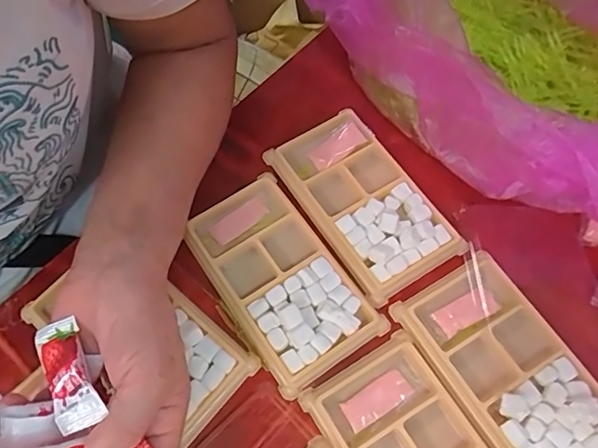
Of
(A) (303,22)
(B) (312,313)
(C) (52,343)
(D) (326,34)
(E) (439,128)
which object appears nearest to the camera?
(C) (52,343)

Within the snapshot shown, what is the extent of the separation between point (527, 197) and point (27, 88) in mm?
309

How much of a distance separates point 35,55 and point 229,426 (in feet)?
0.731

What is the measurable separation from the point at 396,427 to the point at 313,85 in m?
0.262

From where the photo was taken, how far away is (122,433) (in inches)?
9.23

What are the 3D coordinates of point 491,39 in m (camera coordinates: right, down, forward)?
(0.144, -0.139, 0.393)

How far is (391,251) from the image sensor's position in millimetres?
343

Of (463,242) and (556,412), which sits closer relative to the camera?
(556,412)

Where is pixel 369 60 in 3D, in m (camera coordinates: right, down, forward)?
(0.050, -0.118, 0.370)

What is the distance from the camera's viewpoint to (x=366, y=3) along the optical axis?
37.2cm

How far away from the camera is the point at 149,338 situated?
0.246 m

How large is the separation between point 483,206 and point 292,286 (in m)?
0.148

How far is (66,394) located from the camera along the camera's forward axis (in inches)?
9.47

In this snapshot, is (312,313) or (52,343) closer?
(52,343)

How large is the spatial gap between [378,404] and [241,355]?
8.6cm

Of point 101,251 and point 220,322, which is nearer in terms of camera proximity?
point 101,251

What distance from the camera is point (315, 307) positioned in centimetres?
32.5

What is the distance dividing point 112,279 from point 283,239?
0.437 ft

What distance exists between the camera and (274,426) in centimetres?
30.0

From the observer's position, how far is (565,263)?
0.357 meters

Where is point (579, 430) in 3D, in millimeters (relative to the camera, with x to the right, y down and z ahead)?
(158, 117, 299)

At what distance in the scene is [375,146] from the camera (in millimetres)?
383

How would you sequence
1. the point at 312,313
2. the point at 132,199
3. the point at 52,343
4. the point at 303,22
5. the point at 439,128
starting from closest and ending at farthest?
the point at 52,343
the point at 132,199
the point at 312,313
the point at 439,128
the point at 303,22
